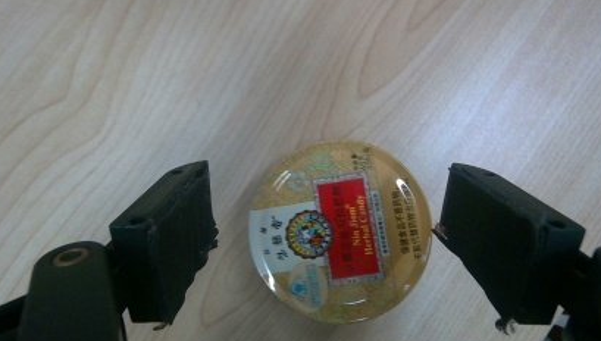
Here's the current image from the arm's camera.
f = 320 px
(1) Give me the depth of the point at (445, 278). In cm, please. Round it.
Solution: approx. 14 cm
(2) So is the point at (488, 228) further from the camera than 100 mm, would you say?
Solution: no
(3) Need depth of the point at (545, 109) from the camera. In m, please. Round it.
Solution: approx. 0.14 m
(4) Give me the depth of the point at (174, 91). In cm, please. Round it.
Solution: approx. 15 cm
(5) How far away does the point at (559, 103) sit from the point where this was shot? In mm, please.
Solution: approx. 144 mm
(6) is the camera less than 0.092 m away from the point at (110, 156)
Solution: no
